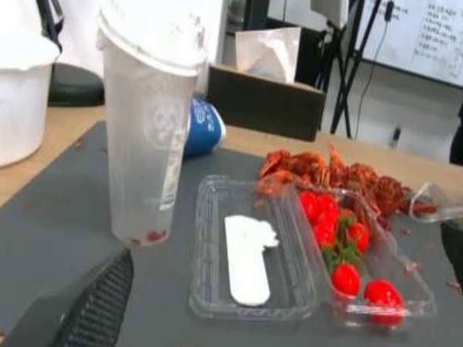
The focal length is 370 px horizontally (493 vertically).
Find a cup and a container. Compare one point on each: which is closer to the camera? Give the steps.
Cup: pixel (153, 51), depth ≈ 27.7 cm
Container: pixel (293, 265), depth ≈ 34.8 cm
Comparison: 27.7 < 34.8
Answer: cup
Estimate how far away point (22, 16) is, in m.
0.748
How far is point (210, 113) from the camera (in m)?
0.532
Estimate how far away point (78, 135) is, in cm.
52.4
